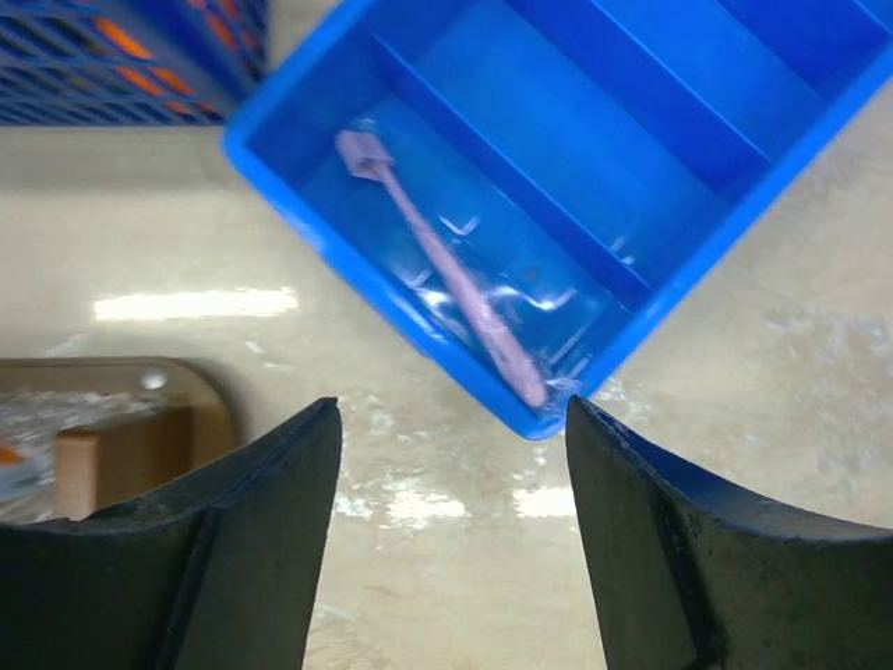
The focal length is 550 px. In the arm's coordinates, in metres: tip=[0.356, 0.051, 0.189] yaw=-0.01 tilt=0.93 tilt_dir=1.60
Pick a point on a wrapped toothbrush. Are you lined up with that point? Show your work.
Wrapped toothbrush: at (447, 270)
Going straight down, the gripper lands at: (464, 396)
Offset right in the picture ≈ -0.011 m
Offset up in the picture ≈ 0.060 m
Picture right, in the arm's axes = (cos(yaw), sin(yaw)) = (cos(-0.01), sin(-0.01)) = (1.000, -0.010)
Picture up, in the arm's axes = (-sin(yaw), cos(yaw)) = (0.010, 1.000)
Move = offset right × picture right + offset up × picture up = -0.011 × (1.000, -0.010) + 0.060 × (0.010, 1.000) = (-0.010, 0.060) m
Target = tip + move = (0.356, 0.051) + (-0.010, 0.060) = (0.346, 0.111) m
Distance to move = √((-0.010)² + 0.060²) = 0.061 m
Lined up (within 0.02 m)? 0.061 ≥ 0.02, so no
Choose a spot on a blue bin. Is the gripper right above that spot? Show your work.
Blue bin: at (558, 155)
Going straight down, the gripper lands at: (464, 396)
Offset right in the picture ≈ 0.051 m
Offset up in the picture ≈ 0.135 m
Picture right, in the arm's axes = (cos(yaw), sin(yaw)) = (cos(-0.01), sin(-0.01)) = (1.000, -0.010)
Picture up, in the arm's axes = (-sin(yaw), cos(yaw)) = (0.010, 1.000)
Move = offset right × picture right + offset up × picture up = 0.051 × (1.000, -0.010) + 0.135 × (0.010, 1.000) = (0.052, 0.134) m
Target = tip + move = (0.356, 0.051) + (0.052, 0.134) = (0.408, 0.185) m
Distance to move = √(0.052² + 0.134²) = 0.144 m
Lined up (within 0.02 m)? 0.144 ≥ 0.02, so no
